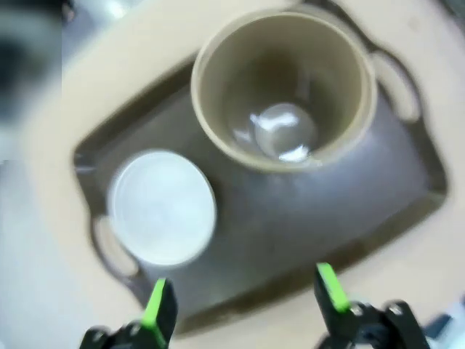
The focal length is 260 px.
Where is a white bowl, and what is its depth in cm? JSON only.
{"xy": [161, 207], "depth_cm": 28.7}
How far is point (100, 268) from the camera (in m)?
0.313
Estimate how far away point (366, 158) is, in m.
0.270
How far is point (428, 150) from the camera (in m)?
0.260
